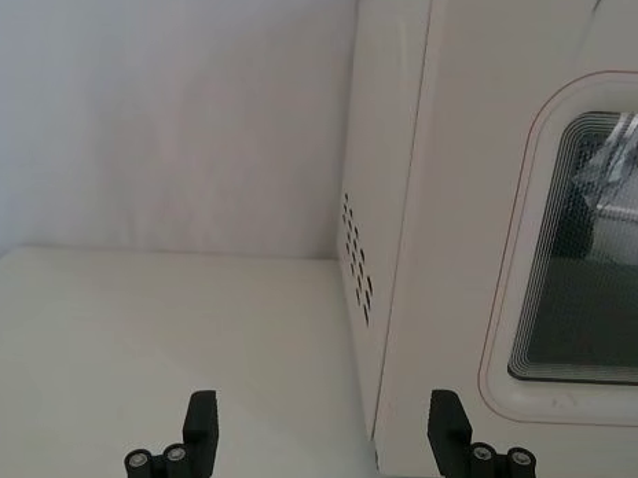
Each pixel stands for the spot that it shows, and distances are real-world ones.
How far from the spot at x=264, y=21 is the spot at x=552, y=136? A rough figure will do. Write numbers in words. -> Thirty-one centimetres.
What distance separates the spot at x=362, y=458 from the spot at x=425, y=129? A rough figure will do. Write numbers in words. -> Twenty centimetres.
How far is the spot at x=264, y=21 from me, looking through this camera? A rough figure will do. Write numbers in words. -> Forty-five centimetres.
Give me the depth of the spot at x=300, y=246. A rough figure will do. Write numbers in words. -> Fifty-three centimetres.
Checking: how far is the spot at x=282, y=453 from the spot at x=541, y=377? A rough figure will do. Write numbers in words. -> Fifteen centimetres.
In this picture, how far from the camera is the spot at x=282, y=453? A rough figure will do. Write numbers in words. -> Thirty-two centimetres.
Between the spot at x=425, y=129 and the spot at x=362, y=458, which is further from where the shot was taken? -> The spot at x=362, y=458.
